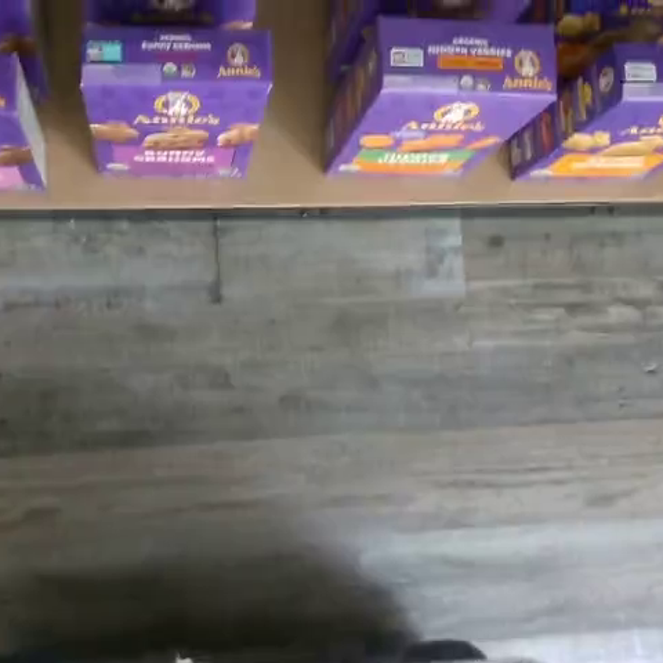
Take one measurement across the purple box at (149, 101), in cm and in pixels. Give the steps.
Actual size ≈ 13.8 cm
Edge pixels: (84, 100), (266, 104)
Apparent size = √((266 - 84)² + (104 - 100)²) = 182 px
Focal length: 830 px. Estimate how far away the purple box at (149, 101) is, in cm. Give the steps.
Depth = focal length · actual size / apparent size = 830 · 13.8 / 182 = 62.9 cm
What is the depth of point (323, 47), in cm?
83.4
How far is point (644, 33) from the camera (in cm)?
74.8
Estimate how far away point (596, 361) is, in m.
0.897
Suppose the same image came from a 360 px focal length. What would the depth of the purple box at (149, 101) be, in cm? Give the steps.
Depth = focal length · actual size / apparent size = 360 · 13.8 / 182 = 27.3 cm
